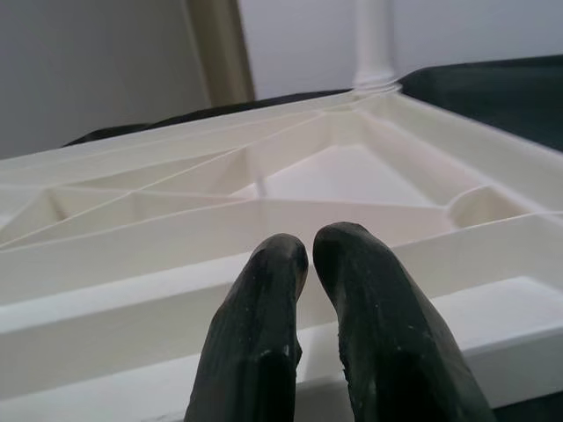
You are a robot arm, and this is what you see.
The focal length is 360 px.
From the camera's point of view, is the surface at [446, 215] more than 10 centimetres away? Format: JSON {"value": true}
